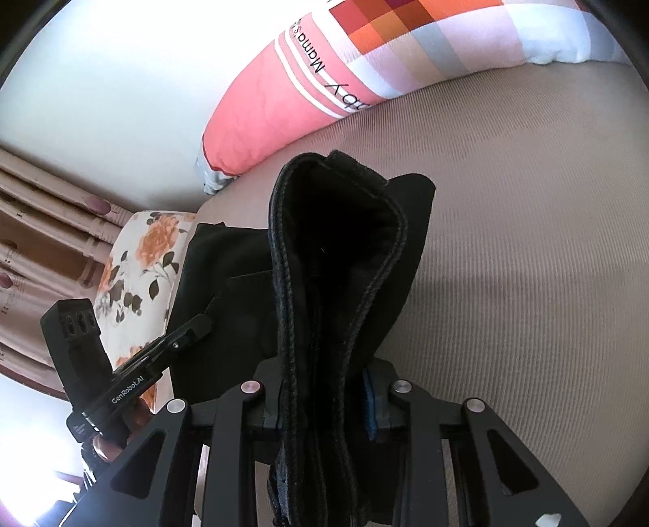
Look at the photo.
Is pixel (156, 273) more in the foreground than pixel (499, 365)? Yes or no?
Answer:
no
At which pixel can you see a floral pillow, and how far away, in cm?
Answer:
(142, 268), 64 centimetres
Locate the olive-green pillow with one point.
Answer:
not in frame
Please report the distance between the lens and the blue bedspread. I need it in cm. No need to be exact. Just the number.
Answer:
not found
